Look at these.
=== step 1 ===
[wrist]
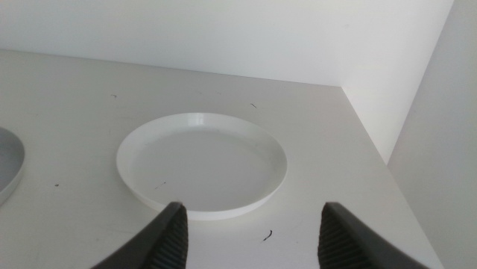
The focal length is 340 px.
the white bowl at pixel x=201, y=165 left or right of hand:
Left
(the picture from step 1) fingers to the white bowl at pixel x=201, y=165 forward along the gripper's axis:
248 mm
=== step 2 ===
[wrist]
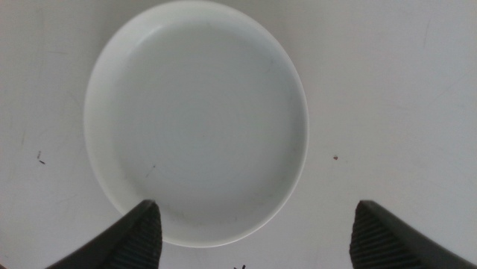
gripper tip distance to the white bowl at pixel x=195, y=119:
176 mm
